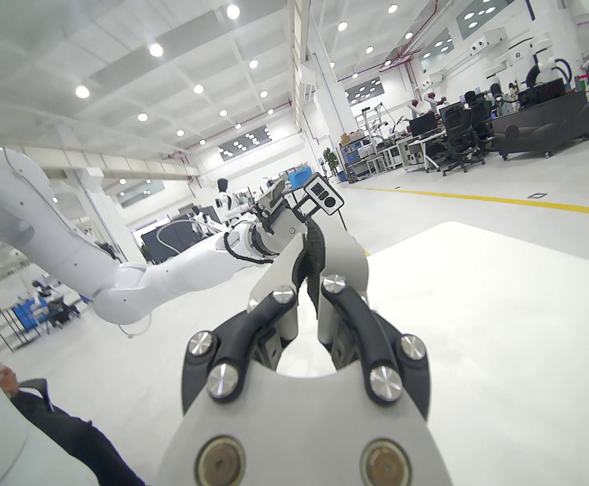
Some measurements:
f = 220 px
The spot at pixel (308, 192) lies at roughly 0.3 meters from the camera.
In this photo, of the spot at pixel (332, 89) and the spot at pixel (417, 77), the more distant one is the spot at pixel (417, 77).
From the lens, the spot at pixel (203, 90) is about 4.5 meters away.
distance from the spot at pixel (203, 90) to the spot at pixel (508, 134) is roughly 5.4 meters
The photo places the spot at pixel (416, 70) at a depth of 6.2 meters.
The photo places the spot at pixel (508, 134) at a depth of 2.9 meters.
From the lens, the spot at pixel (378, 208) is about 3.7 meters away.
